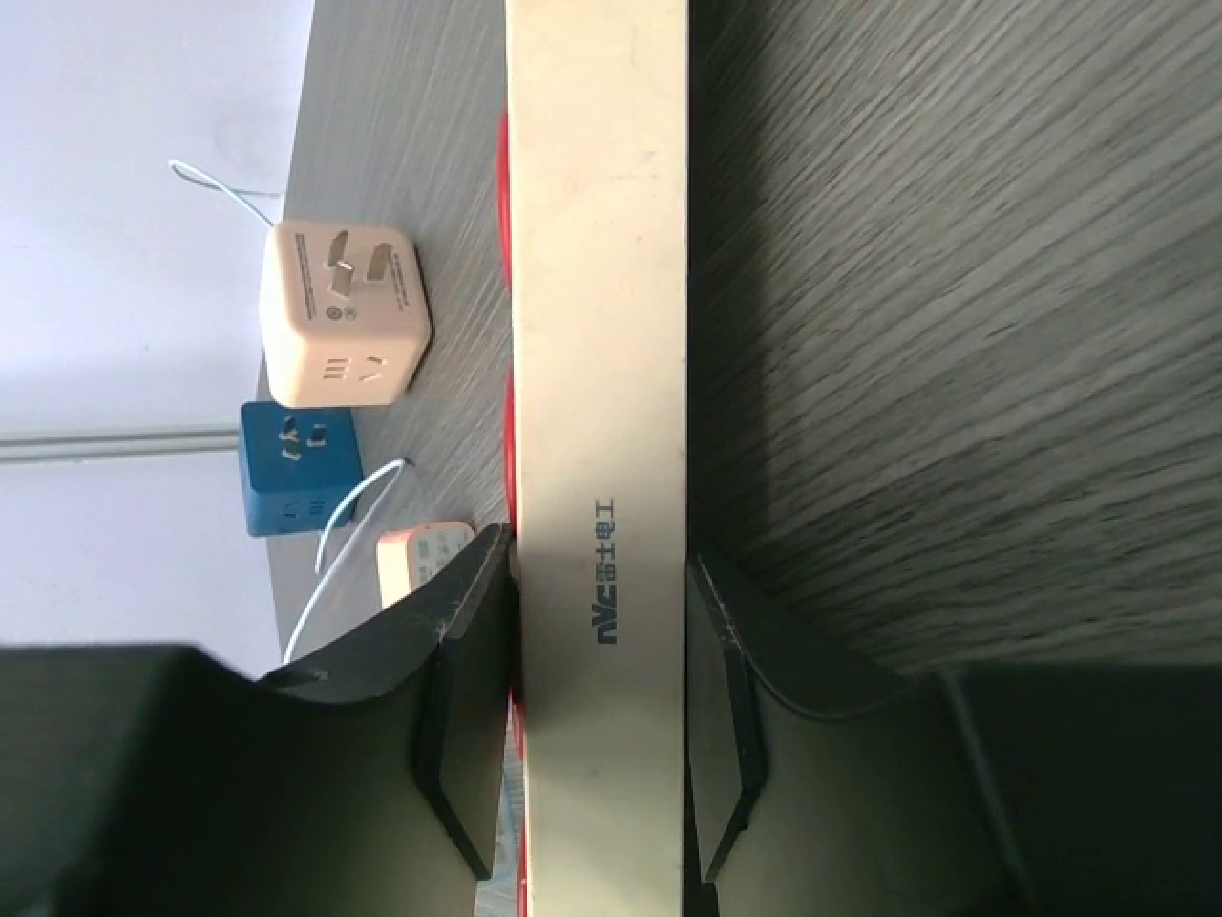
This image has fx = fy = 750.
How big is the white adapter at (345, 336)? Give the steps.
True size ≈ 7.6 cm
Opposite edges: (345, 224), (345, 405)
Size in the image = 405 - 224 = 181 px
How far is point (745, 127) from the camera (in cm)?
14.0
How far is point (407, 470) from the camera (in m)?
0.350
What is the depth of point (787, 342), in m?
0.134
